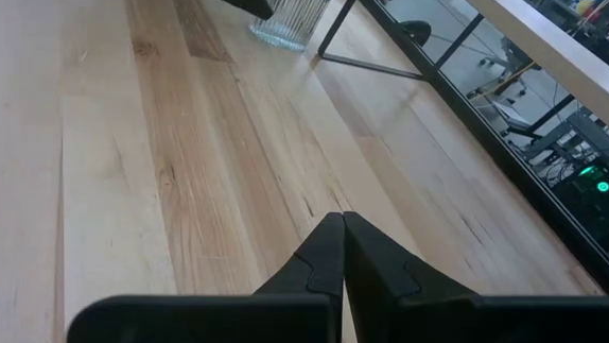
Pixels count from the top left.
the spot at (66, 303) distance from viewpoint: 14.0 cm.
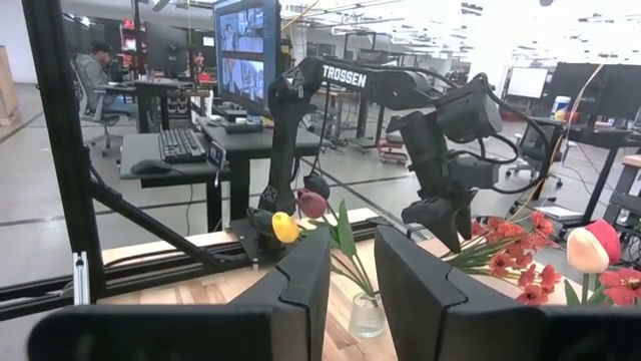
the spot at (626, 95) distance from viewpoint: 259.9 cm.
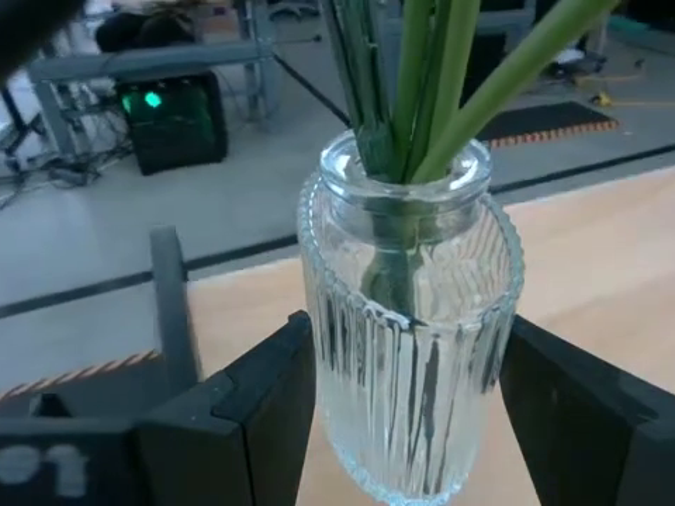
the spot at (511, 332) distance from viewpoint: 9.3 cm.
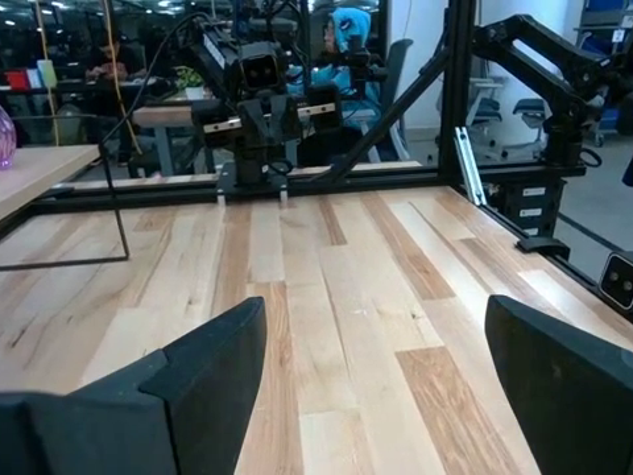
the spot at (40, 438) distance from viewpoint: 3.9 cm.
